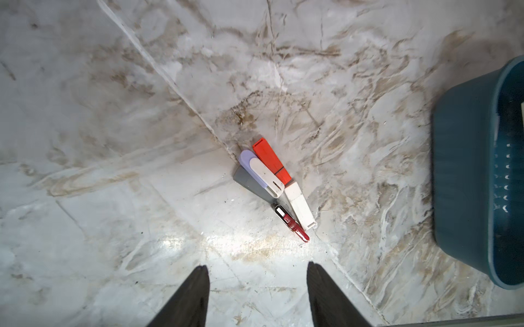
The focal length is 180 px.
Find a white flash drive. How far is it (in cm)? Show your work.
Pixel: (293, 193)
Edges: (288, 183), (310, 227)
Apparent size = sqrt((310 - 288)^2 + (227 - 183)^2) = 49 px
Actual size: about 5.7 cm
Depth = focal length * actual size / apparent size = 180 * 5.7 / 49 = 20.9 cm
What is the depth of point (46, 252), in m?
0.172
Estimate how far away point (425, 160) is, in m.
0.254
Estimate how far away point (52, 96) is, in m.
0.164
